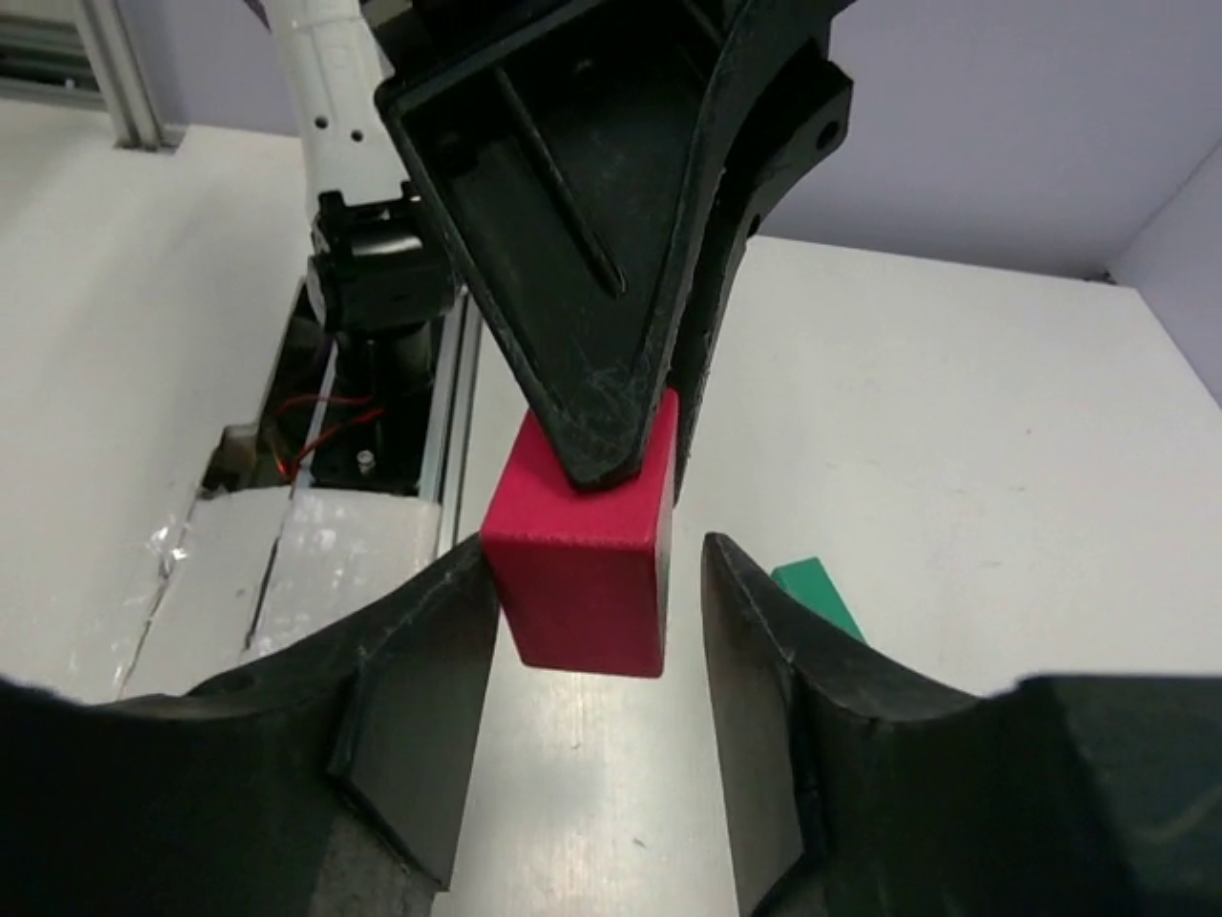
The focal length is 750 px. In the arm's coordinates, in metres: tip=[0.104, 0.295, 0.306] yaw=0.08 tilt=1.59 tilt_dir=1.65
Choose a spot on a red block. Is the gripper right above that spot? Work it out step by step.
Red block: at (579, 562)
Spot straight below the gripper: (598, 549)
Gap right in the picture ≈ -0.004 m
Gap up in the picture ≈ -0.012 m
Picture right, in the arm's axes = (cos(yaw), sin(yaw)) = (cos(0.08), sin(0.08)) = (0.997, 0.080)
Picture up, in the arm's axes = (-sin(yaw), cos(yaw)) = (-0.080, 0.997)
Move = gap right × picture right + gap up × picture up = -0.004 × (0.997, 0.080) + (-0.012) × (-0.080, 0.997) = (-0.003, -0.012) m
Goal = tip + move = (0.104, 0.295) + (-0.003, -0.012) = (0.101, 0.283) m
Length of the move = √((-0.003)² + (-0.012)²) = 0.012 m
Lined up (within 0.02 m)? 0.012 < 0.02, so yes
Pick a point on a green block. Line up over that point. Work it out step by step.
Green block: at (804, 577)
Spot straight below the gripper: (598, 549)
Gap right in the picture ≈ 0.142 m
Gap up in the picture ≈ 0.138 m (measured in the arm's xy plane; from this camera angle, the point appears below the landing spot)
Picture right, in the arm's axes = (cos(yaw), sin(yaw)) = (cos(0.08), sin(0.08)) = (0.997, 0.080)
Picture up, in the arm's axes = (-sin(yaw), cos(yaw)) = (-0.080, 0.997)
Move = gap right × picture right + gap up × picture up = 0.142 × (0.997, 0.080) + 0.138 × (-0.080, 0.997) = (0.131, 0.149) m
Goal = tip + move = (0.104, 0.295) + (0.131, 0.149) = (0.235, 0.444) m
Length of the move = √(0.131² + 0.149²) = 0.198 m
Lined up before the move (within 0.02 m)? 0.198 ≥ 0.02, so no
